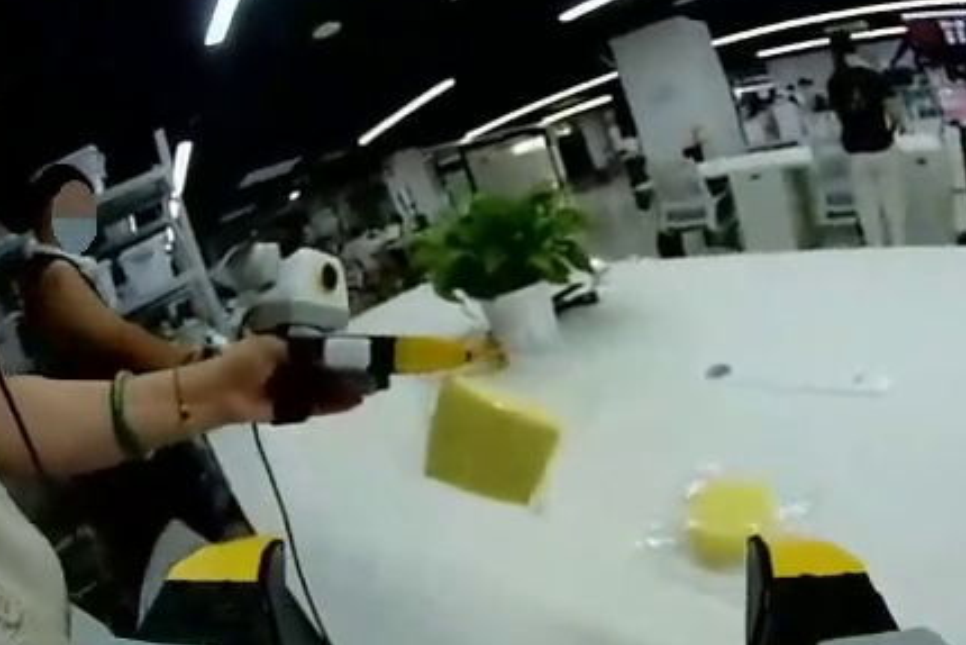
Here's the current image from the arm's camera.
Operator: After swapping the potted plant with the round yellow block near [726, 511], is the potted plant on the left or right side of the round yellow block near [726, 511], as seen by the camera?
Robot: Right
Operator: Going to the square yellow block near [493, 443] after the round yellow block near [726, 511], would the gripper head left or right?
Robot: Left
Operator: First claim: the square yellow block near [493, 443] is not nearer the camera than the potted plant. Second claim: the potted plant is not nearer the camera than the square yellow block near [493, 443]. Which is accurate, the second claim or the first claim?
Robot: The second claim
